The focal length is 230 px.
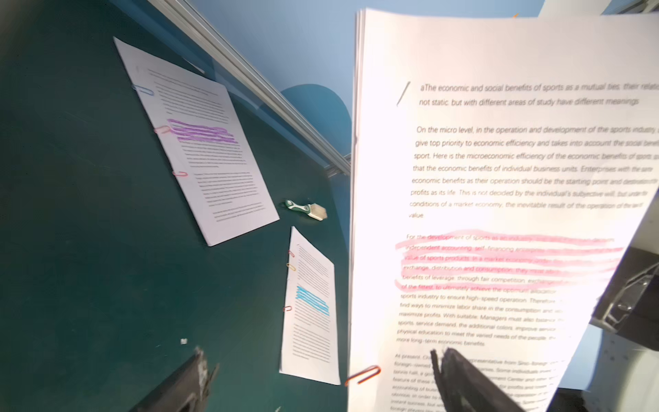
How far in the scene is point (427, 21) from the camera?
111mm

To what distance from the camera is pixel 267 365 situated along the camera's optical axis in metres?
0.371

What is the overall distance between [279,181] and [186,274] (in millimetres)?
323

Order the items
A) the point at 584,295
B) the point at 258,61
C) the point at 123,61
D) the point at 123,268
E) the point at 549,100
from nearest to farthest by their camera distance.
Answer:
the point at 549,100 < the point at 584,295 < the point at 123,268 < the point at 123,61 < the point at 258,61

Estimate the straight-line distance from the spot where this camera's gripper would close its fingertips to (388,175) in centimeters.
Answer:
9.2

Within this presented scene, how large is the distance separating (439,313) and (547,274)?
0.221 ft

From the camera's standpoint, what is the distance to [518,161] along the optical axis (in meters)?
0.125

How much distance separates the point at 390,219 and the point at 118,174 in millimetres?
314

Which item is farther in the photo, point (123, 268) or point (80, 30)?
point (80, 30)

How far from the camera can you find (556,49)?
0.359 ft

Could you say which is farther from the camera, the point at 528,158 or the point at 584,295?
the point at 584,295

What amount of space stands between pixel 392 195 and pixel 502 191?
0.201ft

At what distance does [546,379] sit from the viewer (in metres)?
0.171

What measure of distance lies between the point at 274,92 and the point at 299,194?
241 millimetres

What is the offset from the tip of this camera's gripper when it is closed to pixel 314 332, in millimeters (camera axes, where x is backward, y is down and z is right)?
(-413, 170, -23)

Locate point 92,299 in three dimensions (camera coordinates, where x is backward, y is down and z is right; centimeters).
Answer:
(-21.8, 6.5, -22.0)

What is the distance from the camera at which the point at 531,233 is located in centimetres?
13.5

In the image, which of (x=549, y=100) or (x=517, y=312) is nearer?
(x=549, y=100)

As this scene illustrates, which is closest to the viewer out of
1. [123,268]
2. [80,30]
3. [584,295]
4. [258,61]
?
[584,295]

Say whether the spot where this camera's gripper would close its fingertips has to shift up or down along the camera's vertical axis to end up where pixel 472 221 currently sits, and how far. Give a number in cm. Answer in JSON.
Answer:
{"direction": "up", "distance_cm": 5.2}

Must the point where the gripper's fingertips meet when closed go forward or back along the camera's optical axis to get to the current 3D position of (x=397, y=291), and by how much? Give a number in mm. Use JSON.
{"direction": "forward", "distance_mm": 57}

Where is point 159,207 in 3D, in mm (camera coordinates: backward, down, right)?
(-299, -21, -215)

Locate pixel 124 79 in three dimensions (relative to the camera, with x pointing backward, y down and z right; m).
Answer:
(-0.310, -0.183, -0.269)

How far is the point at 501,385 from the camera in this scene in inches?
6.81

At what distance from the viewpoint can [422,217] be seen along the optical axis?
13.9 cm

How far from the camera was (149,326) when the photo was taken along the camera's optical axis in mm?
250

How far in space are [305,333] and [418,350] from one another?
357 mm
